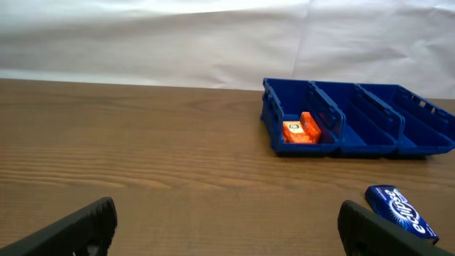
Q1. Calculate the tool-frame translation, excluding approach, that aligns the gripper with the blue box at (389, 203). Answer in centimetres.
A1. right by 19.8 cm and down by 13.6 cm

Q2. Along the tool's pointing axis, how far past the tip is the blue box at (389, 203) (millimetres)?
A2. approximately 155 mm

